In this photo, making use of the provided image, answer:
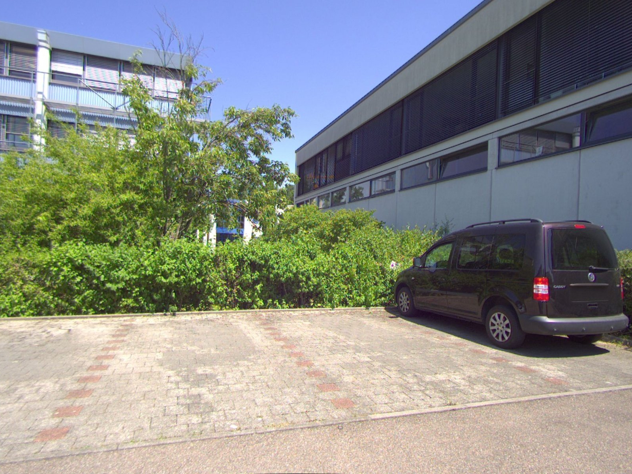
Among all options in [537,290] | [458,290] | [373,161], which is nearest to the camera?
[537,290]

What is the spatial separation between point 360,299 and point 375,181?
12693 mm

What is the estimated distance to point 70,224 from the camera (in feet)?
27.5

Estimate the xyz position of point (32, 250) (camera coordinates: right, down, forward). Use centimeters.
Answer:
(-540, 24, 721)

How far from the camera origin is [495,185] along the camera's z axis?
1240cm

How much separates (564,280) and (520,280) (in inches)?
20.3

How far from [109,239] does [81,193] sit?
4.55 feet

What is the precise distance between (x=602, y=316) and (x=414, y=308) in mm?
3288

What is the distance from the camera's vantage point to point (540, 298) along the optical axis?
5.43 metres

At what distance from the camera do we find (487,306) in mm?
6180

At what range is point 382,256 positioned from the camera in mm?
9764

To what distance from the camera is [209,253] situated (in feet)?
26.7

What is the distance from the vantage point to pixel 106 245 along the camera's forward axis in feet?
25.3

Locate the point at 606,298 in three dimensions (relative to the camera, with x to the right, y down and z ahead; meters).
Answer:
(4.01, 0.81, 5.52)

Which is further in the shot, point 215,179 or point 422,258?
point 215,179

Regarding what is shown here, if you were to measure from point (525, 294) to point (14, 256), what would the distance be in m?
8.75

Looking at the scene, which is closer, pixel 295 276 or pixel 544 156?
pixel 295 276

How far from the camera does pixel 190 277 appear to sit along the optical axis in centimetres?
787

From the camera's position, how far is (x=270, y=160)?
11.8m

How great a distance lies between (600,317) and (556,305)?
20.8 inches

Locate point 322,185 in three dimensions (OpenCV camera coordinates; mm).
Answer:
(432, -3496, 27336)

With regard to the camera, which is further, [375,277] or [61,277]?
[375,277]

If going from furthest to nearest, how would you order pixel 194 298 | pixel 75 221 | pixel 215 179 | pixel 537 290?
pixel 215 179, pixel 194 298, pixel 75 221, pixel 537 290
